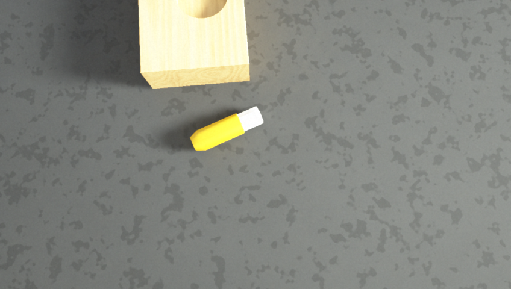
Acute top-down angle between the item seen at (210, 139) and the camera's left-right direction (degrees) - 24 degrees
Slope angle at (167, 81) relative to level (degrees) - 90 degrees
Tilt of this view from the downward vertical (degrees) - 11 degrees
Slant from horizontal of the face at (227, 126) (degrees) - 0 degrees
